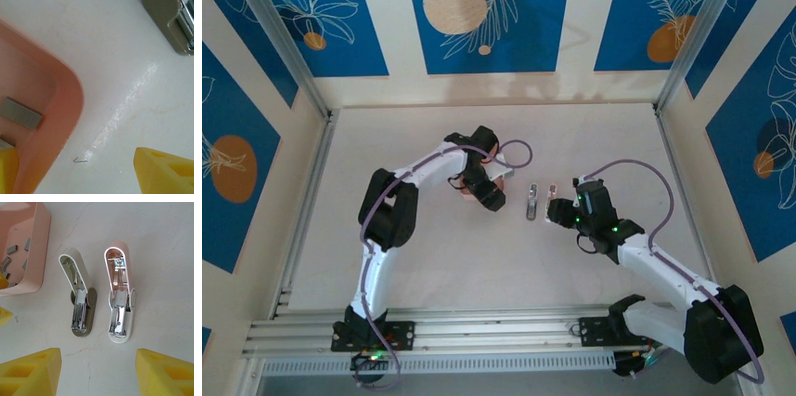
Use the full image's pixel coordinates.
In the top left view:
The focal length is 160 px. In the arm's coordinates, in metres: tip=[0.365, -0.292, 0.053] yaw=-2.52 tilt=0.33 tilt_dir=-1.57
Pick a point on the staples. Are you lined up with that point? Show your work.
Staples: at (20, 114)
Spot straight below the gripper: (68, 134)
Gap right in the image ≈ -0.033 m
Gap up in the image ≈ 0.020 m
Image right, in the arm's axes = (cos(yaw), sin(yaw)) = (cos(-2.52), sin(-2.52)) = (-0.813, -0.582)
Image up, in the arm's axes = (-sin(yaw), cos(yaw)) = (0.582, -0.813)
Move = gap right × image right + gap up × image up = -0.033 × (-0.813, -0.582) + 0.020 × (0.582, -0.813) = (0.038, 0.003) m
Goal = tip + move = (0.365, -0.292) + (0.038, 0.003) = (0.403, -0.289) m
Length of the move = √(0.038² + 0.003²) = 0.038 m
Lined up (within 0.02 m)? 0.038 ≥ 0.02, so no
